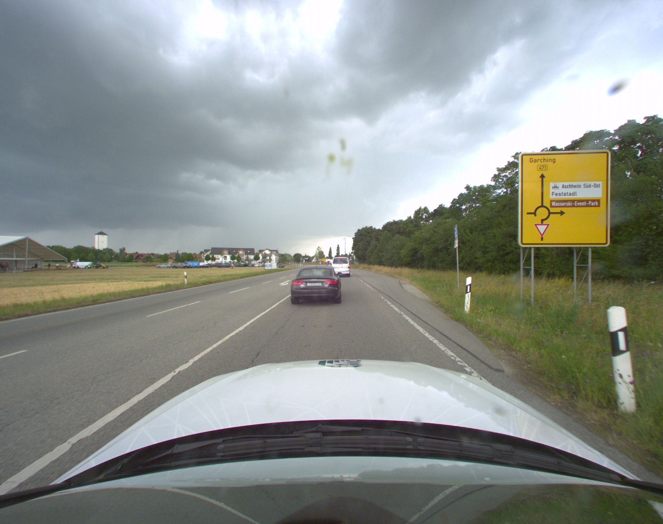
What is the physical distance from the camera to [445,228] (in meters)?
28.3

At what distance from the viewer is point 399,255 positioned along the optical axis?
41.8 meters

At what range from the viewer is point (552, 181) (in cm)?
798

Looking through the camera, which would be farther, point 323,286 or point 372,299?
point 372,299

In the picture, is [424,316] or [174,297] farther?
[174,297]

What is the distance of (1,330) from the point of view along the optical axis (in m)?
6.68

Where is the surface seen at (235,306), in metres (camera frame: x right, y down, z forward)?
(-3.48, 1.58, 9.58)

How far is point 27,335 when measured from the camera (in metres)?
6.14

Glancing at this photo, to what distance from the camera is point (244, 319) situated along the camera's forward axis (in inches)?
281

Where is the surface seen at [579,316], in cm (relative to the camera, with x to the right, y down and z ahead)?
(610, 132, 633)

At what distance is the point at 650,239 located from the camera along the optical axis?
10.6 metres

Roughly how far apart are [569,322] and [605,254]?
9296mm

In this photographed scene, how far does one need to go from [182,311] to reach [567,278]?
17966mm

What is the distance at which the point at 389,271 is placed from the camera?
33820mm

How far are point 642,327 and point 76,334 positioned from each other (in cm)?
1203

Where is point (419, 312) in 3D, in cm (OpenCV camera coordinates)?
(260, 147, 764)

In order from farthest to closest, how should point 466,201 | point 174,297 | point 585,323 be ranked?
point 466,201 > point 174,297 > point 585,323

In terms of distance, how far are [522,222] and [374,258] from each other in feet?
166

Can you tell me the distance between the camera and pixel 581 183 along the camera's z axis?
25.9ft

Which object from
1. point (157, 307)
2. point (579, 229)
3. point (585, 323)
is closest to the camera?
point (585, 323)

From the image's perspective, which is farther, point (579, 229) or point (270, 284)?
point (270, 284)

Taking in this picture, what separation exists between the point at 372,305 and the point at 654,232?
12.2m

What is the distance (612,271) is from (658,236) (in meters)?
2.06
